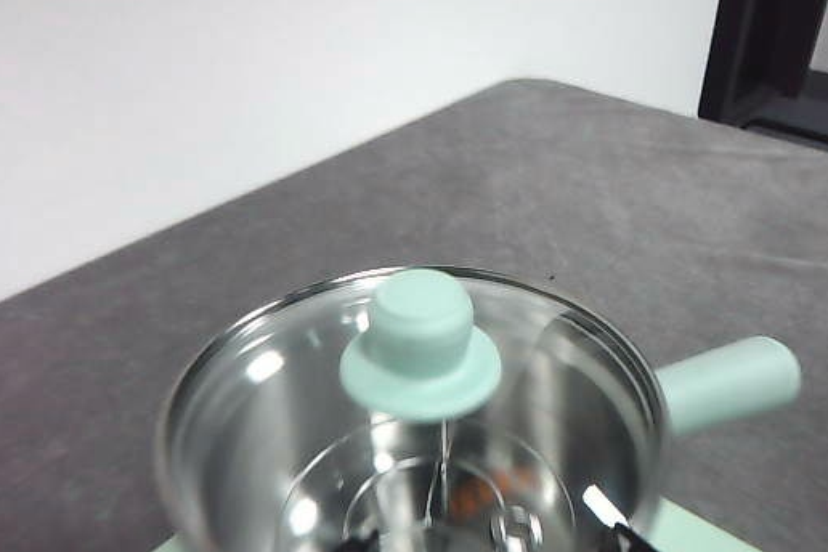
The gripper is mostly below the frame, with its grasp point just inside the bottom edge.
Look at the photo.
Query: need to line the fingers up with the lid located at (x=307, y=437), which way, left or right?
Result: Confirmed: left.
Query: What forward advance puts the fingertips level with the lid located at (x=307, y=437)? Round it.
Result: Looks like 0.15 m.
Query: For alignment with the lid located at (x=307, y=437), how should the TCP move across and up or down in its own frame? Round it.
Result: The gripper should go 0.07 m to the left and 0.05 m down.
